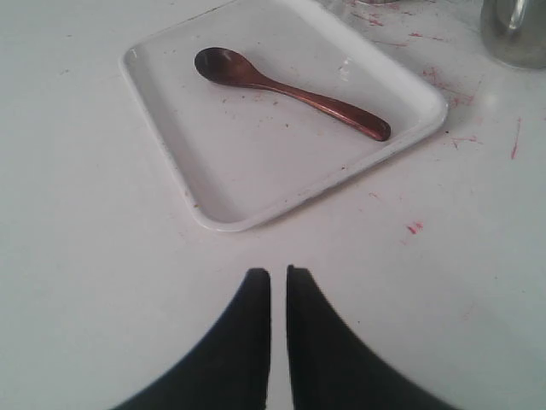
Depth check: is the spot at (x=149, y=187) in front of the spot at (x=28, y=131) from the camera's point of view? Return a boolean.
True

What's the depth to the spot at (x=482, y=366)? No need to be exact. Use a full sentence.
The spot at (x=482, y=366) sits 10 inches from the camera.

How far from the camera would you say the spot at (x=230, y=120) is? No need to be exact. Use a full sentence.
From the viewpoint of this photo, the spot at (x=230, y=120) is 17 inches away.

Find the distance between the spot at (x=473, y=194) and the camera. No need to be exact. Use a full sentence.
Looking through the camera, the spot at (x=473, y=194) is about 14 inches away.

What's the z-distance of the spot at (x=285, y=236) from the camera? No need to be exact. Use a full sentence.
The picture puts the spot at (x=285, y=236) at a depth of 13 inches.

What's the depth to the spot at (x=521, y=18)? No need to be exact. Use a full sentence.
The range from the camera to the spot at (x=521, y=18) is 16 inches.

